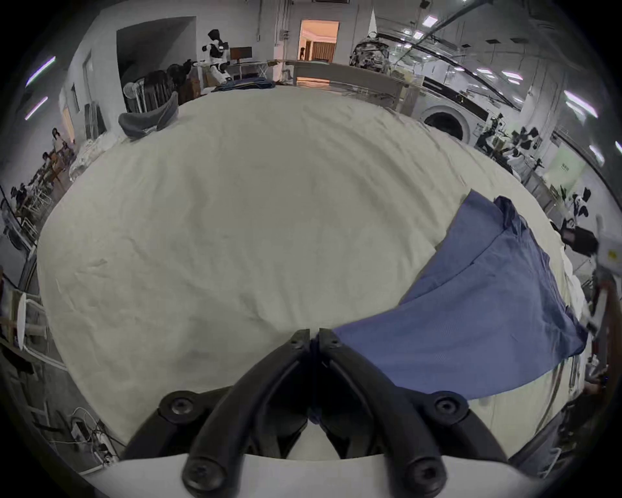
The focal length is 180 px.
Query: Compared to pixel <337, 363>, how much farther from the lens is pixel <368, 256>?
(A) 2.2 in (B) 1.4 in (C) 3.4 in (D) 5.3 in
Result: C
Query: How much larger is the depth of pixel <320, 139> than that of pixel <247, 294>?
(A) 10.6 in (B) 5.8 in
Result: B
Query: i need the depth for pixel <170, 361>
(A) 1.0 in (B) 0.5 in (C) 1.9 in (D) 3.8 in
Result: D
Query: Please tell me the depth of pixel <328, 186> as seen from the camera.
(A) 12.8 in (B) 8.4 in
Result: B
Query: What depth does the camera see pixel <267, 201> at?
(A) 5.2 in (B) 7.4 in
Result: B
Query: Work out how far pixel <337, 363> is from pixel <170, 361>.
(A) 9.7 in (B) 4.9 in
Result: B
